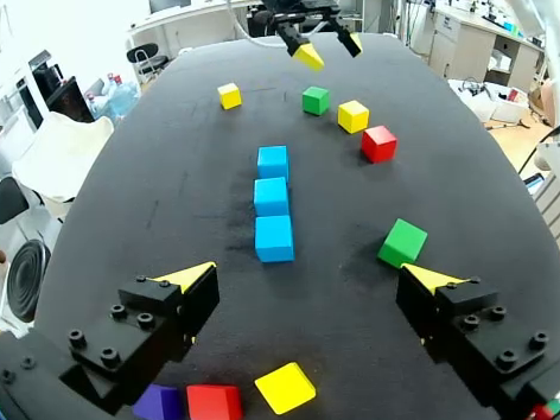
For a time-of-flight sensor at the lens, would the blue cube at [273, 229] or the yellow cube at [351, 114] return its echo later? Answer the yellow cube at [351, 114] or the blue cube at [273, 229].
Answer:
the yellow cube
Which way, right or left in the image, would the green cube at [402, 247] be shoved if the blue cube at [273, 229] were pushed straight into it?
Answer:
right
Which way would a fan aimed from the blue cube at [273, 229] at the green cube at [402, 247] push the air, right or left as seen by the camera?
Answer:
right
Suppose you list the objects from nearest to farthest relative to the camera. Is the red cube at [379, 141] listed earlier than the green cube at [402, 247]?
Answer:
no
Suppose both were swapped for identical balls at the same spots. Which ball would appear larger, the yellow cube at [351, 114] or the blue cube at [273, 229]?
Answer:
the blue cube
